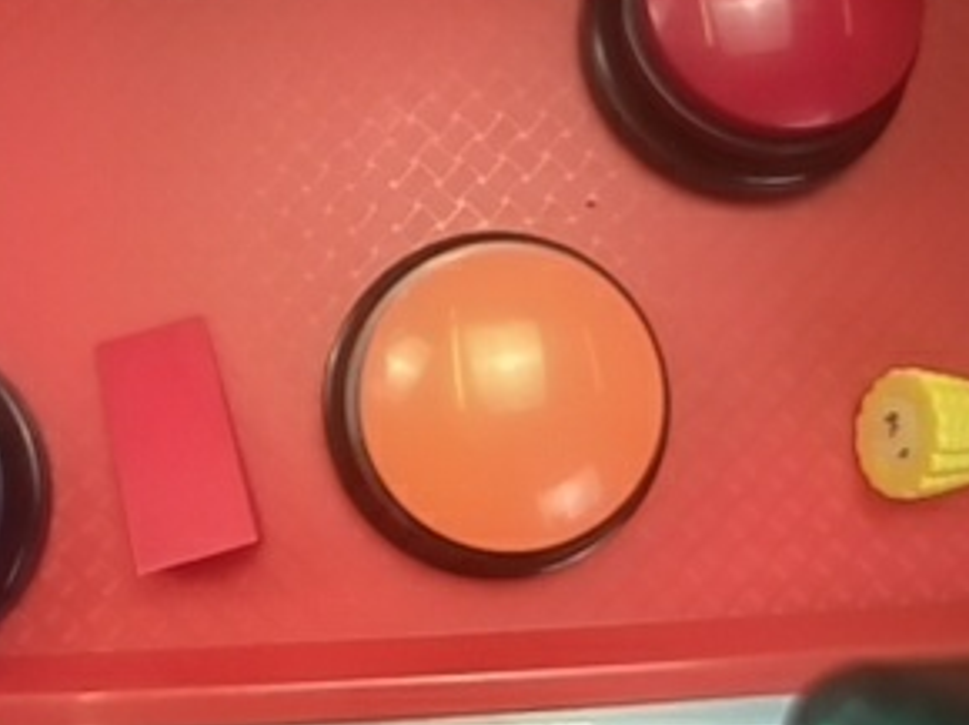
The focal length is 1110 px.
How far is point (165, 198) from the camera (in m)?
0.295
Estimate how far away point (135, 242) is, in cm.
29.4
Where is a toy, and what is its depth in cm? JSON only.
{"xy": [943, 436], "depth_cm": 27.0}
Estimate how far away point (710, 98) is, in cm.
27.3
